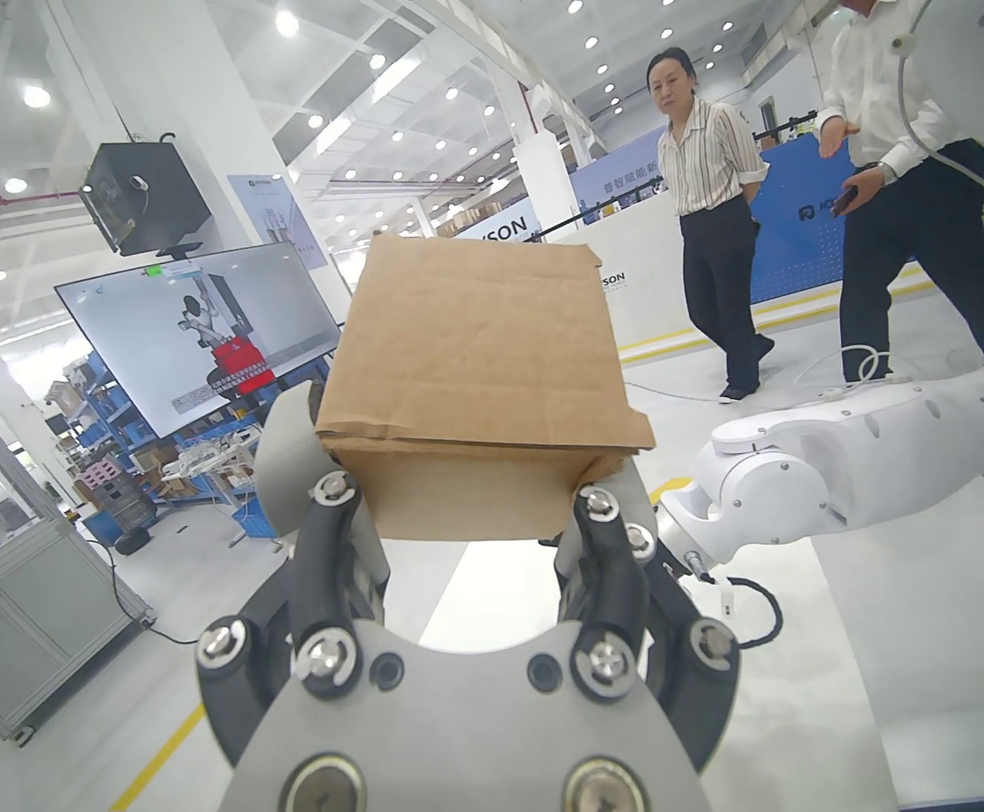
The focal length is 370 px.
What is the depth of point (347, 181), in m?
5.22
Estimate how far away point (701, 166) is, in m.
1.54
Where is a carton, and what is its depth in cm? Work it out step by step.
Pixel: (475, 346)
Endpoints: (327, 386), (626, 395)
Size in pixels = sqrt((626 - 327)^2 + (395 - 386)^2) = 299 px
Physical size: about 7.6 cm
Depth = focal length * physical size / size in pixels = 370 * 7.6 / 299 = 9.4 cm
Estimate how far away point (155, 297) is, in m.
1.79
